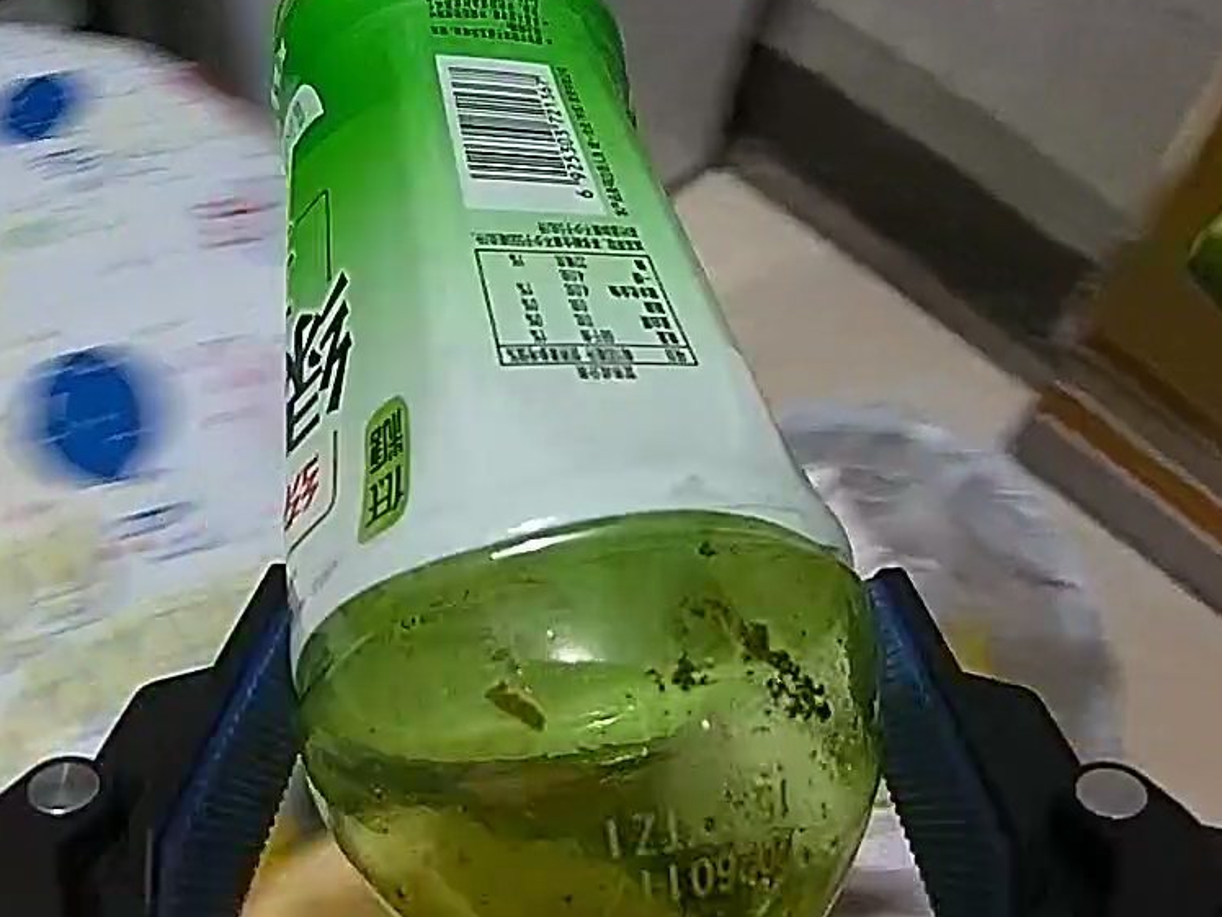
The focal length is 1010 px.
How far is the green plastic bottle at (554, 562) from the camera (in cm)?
10.7
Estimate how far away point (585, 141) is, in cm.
13.5
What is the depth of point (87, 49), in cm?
34.8
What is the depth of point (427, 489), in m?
0.097
